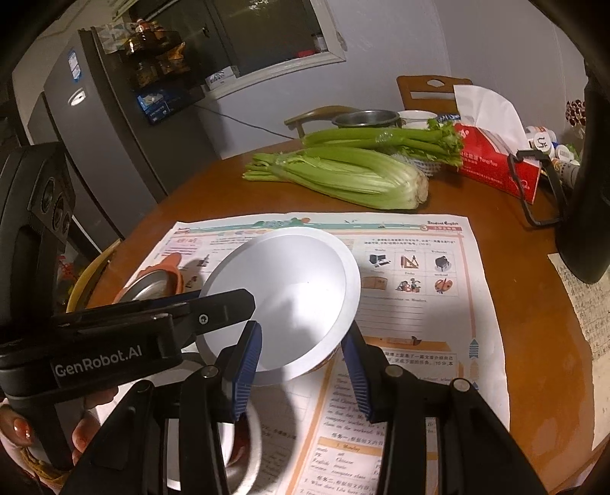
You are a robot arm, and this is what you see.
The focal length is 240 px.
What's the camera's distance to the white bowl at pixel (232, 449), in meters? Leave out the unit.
0.109
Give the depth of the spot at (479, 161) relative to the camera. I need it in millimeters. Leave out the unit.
264
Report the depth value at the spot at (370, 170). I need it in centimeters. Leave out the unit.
29.1
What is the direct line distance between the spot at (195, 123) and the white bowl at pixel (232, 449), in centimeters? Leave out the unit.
152.6
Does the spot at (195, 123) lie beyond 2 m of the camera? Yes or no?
No
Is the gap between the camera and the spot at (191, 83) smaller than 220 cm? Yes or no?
Yes
